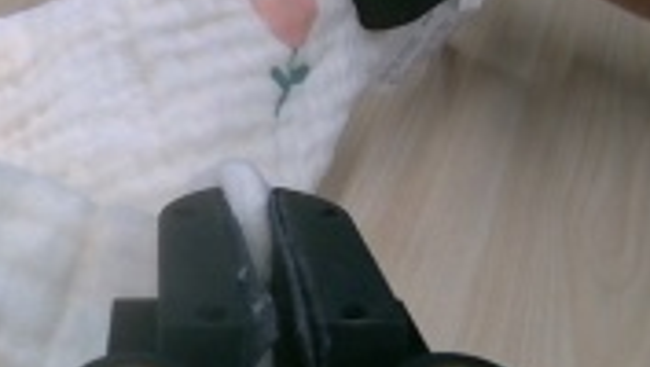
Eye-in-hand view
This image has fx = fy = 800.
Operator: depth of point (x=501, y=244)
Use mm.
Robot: About 240 mm
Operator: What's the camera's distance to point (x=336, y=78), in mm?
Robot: About 192 mm
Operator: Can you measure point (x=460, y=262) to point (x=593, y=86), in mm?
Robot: About 116 mm
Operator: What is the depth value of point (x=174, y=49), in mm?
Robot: About 171 mm
